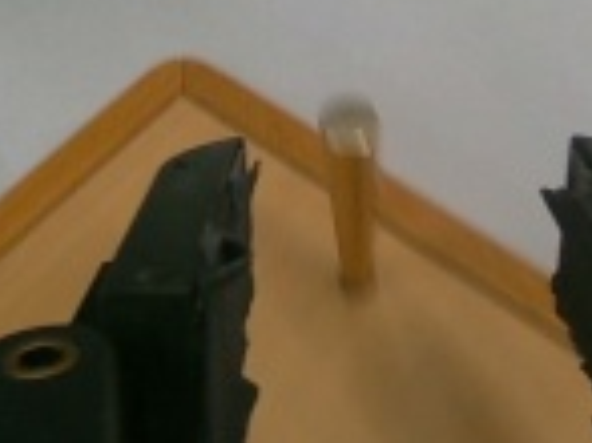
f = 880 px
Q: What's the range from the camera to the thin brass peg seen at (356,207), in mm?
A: 148 mm.
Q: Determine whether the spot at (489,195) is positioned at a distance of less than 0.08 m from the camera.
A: No.
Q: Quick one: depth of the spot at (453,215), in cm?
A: 17.5 cm.
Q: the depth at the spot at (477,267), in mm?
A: 169 mm.
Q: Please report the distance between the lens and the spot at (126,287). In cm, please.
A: 7.6 cm.
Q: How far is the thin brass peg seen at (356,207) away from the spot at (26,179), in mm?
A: 73 mm.
